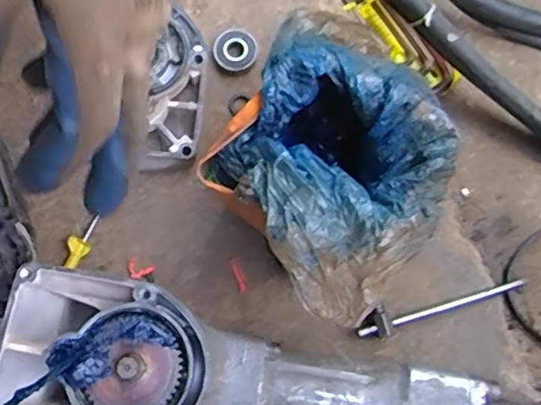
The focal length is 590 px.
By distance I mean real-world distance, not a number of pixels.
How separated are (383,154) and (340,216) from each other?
5.3 cm

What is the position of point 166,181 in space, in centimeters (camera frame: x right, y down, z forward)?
(-7.2, -1.5, 41.0)

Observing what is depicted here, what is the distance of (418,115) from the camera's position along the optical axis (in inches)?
11.73

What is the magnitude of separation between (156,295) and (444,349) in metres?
0.20

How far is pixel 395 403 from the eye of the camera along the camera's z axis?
0.34 metres

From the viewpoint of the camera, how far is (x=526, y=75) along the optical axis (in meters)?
0.58

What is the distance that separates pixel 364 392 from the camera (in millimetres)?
342

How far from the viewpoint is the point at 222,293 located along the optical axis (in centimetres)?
40.6

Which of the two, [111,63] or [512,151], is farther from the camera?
[512,151]

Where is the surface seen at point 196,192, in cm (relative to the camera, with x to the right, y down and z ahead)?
(-5.1, -0.7, 40.7)

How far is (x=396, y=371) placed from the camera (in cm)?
34.8

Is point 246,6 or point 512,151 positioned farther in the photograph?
point 512,151

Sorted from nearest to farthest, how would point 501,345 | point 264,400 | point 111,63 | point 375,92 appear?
point 111,63 < point 375,92 < point 264,400 < point 501,345

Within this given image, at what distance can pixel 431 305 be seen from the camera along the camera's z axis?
0.40 m

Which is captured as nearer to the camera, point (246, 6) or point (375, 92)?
point (375, 92)

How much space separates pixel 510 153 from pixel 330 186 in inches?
13.29

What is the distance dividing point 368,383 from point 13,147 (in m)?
0.28

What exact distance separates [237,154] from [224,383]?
12.7 centimetres

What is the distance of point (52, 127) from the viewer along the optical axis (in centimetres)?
23.3

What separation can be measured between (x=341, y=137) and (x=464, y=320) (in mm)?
155

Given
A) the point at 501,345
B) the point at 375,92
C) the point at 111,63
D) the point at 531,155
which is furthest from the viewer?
the point at 531,155

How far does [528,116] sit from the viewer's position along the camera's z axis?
52.4 centimetres

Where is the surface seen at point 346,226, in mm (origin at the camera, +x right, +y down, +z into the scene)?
(35, 11, 277)
